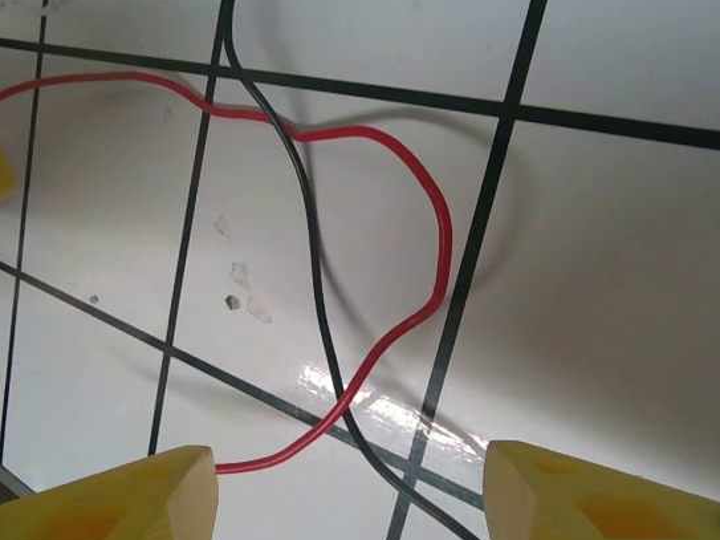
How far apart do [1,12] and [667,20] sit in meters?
0.260

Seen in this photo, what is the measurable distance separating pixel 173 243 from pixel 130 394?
6.5 cm

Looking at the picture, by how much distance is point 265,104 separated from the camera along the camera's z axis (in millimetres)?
164

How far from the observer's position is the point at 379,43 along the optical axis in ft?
0.479

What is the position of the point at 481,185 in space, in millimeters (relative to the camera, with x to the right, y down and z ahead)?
(31, -22, 136)

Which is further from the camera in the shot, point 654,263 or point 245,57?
point 245,57

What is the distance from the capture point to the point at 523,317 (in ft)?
0.435

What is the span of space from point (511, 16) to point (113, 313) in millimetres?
173

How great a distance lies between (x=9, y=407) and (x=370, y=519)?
19.3 cm

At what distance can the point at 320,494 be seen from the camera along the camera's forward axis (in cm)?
16.3

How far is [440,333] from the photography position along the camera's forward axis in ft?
0.468

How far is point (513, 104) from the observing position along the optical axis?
13.1 centimetres

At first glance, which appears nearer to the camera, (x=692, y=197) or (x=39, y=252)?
(x=692, y=197)

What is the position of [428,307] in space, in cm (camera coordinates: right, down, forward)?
(1.9, 1.0, 14.4)

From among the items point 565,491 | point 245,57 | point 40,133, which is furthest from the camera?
point 40,133

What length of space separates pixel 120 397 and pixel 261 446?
71 mm

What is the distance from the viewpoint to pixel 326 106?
0.508ft

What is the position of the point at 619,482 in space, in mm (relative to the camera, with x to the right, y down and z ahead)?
(36, 30, 74)

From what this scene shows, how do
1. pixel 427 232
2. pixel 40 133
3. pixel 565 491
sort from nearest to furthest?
1. pixel 565 491
2. pixel 427 232
3. pixel 40 133

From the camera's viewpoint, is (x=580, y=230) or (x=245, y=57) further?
(x=245, y=57)

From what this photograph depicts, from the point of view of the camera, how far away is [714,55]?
0.112m

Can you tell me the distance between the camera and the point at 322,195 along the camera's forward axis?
15.7 centimetres

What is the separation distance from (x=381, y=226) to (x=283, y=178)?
3.7 centimetres
